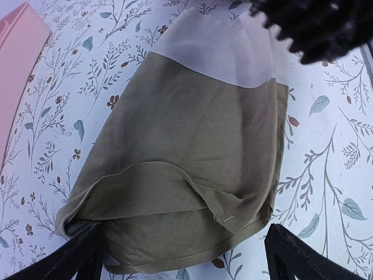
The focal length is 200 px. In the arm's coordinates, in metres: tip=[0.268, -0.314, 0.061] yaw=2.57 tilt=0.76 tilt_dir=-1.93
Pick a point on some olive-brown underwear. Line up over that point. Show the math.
Olive-brown underwear: at (186, 157)
Where the gripper would land: (200, 223)
Error right in the image: about -0.010 m
Error up in the image: about 0.053 m
Image right, in the arm's axes = (cos(yaw), sin(yaw)) = (cos(2.57), sin(2.57)) = (-0.841, 0.541)
Image up, in the arm's axes = (-sin(yaw), cos(yaw)) = (-0.541, -0.841)
Move = error right * image right + error up * image up = -0.010 * (-0.841, 0.541) + 0.053 * (-0.541, -0.841) = (-0.020, -0.050) m
Target = tip + move = (0.268, -0.314) + (-0.020, -0.050) = (0.248, -0.364) m
Distance to move = sqrt((-0.020)^2 + (-0.050)^2) = 0.054 m
Lined up already (within 0.02 m)? 0.054 >= 0.02, so no
